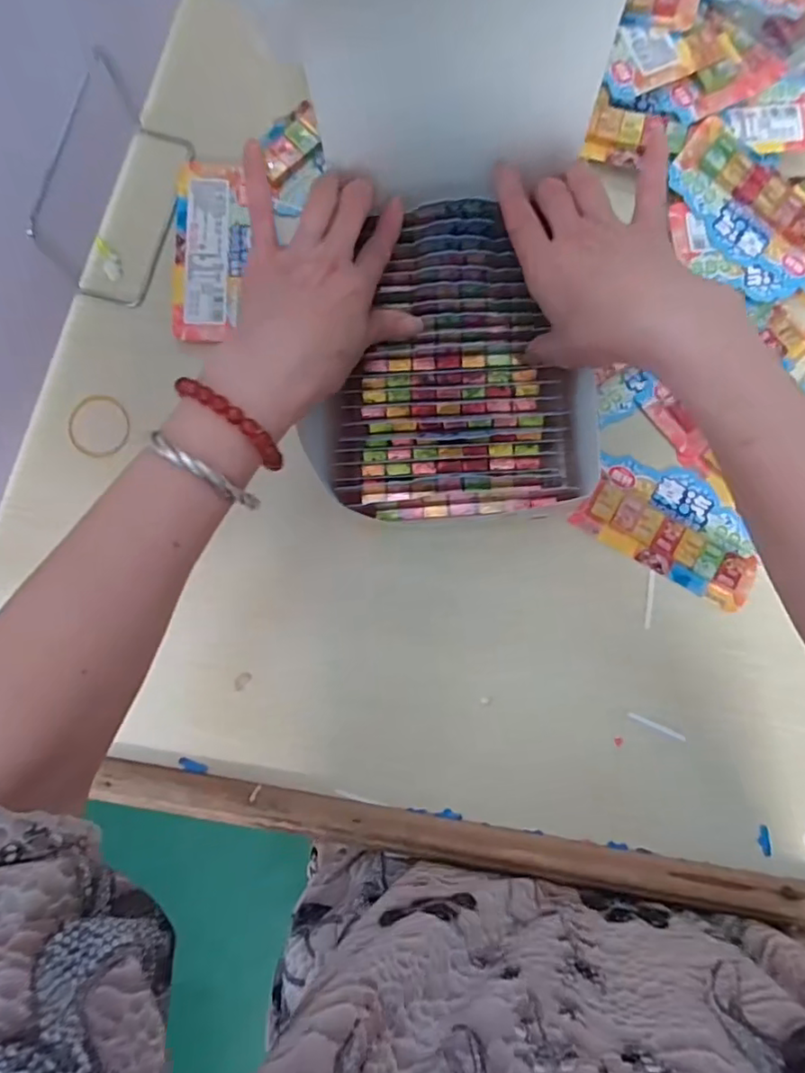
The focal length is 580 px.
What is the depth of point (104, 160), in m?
0.393
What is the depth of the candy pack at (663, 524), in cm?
43.9
